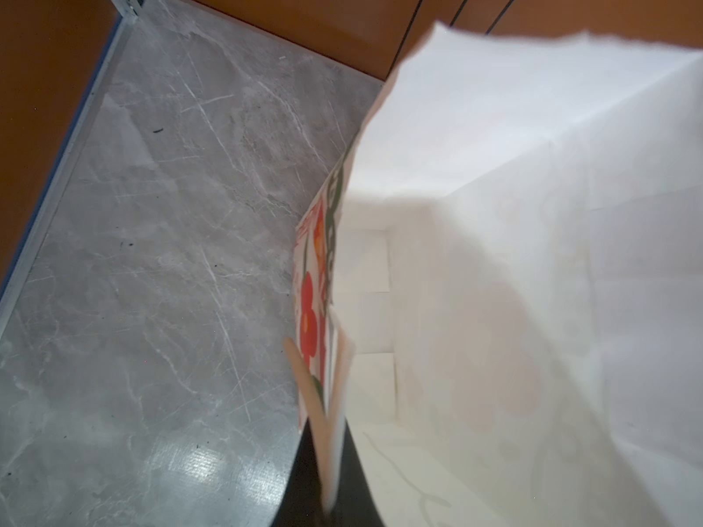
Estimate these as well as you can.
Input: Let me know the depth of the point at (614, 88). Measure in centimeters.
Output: 9.7 cm
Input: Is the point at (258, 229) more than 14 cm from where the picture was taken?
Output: yes
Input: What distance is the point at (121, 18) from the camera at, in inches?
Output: 13.4 in
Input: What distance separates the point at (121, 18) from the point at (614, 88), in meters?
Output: 0.502 m
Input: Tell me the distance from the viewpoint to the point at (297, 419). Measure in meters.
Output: 0.335 m
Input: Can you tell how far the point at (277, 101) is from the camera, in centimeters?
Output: 35.3 cm
